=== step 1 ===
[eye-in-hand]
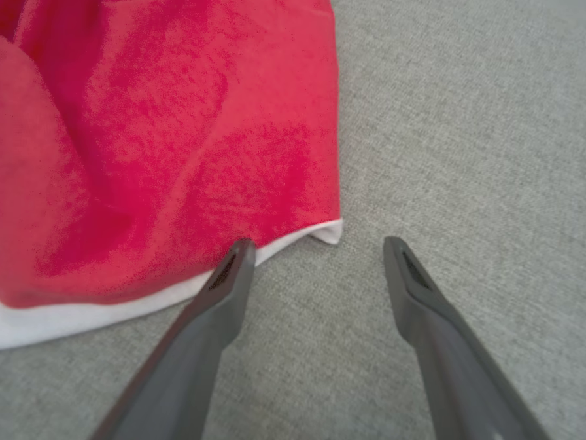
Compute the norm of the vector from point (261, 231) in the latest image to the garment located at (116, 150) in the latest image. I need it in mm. 57 mm
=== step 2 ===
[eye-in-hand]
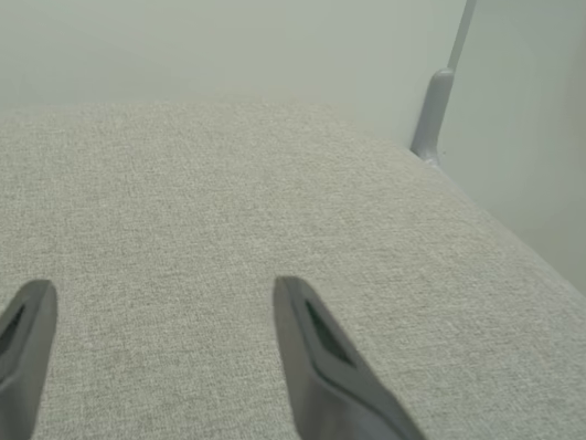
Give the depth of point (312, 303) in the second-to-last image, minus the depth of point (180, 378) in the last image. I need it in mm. -119 mm
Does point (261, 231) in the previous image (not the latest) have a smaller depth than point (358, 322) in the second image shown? yes
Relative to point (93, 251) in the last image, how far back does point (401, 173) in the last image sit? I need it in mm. 146 mm
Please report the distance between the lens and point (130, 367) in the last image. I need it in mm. 219 mm
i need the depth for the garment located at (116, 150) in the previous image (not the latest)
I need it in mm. 111 mm
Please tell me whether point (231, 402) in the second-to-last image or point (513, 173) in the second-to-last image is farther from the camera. point (513, 173) in the second-to-last image
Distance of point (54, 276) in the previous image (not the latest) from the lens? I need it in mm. 88 mm
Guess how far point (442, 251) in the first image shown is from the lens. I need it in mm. 110 mm
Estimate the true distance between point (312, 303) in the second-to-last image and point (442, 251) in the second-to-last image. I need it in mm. 49 mm
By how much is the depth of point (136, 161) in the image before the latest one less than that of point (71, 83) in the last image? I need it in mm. 649 mm
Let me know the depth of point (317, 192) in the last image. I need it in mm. 365 mm
